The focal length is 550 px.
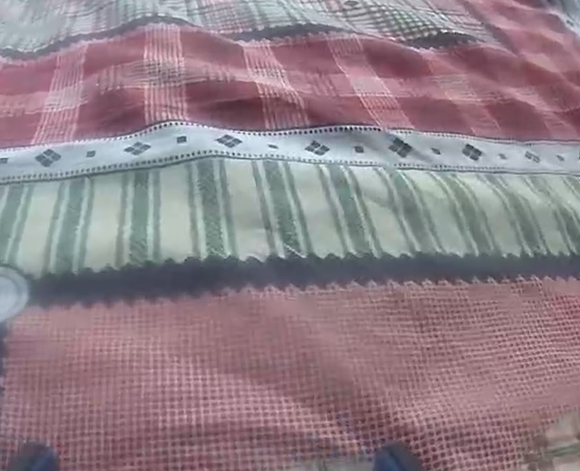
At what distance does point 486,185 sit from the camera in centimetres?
21.1

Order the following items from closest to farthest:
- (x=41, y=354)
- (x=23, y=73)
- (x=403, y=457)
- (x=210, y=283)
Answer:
(x=403, y=457) → (x=41, y=354) → (x=210, y=283) → (x=23, y=73)

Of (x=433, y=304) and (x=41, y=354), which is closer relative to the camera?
(x=41, y=354)

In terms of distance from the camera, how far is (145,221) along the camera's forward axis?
0.173 m

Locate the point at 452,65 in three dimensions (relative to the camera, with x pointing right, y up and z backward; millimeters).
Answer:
(93, 96, -291)

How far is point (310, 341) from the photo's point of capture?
146 millimetres

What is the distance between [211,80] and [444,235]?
0.121 meters

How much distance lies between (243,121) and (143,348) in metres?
0.114

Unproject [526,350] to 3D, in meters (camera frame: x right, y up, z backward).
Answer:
(0.073, -0.033, -0.154)

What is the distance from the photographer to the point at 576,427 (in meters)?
0.135

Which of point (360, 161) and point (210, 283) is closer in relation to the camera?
point (210, 283)

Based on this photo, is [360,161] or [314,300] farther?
[360,161]

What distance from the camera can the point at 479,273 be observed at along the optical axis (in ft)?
0.574

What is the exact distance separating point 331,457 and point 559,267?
0.115 m

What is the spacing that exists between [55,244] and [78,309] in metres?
0.029

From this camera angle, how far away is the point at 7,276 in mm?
150

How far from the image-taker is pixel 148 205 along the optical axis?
0.586 ft

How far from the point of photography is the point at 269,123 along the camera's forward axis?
22.2cm

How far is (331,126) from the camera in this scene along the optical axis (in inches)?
8.83

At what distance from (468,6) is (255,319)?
0.341 meters

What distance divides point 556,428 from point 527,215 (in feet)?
0.299

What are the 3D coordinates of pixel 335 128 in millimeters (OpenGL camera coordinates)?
(19, 44, -224)

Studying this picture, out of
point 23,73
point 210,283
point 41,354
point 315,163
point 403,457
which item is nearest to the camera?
point 403,457
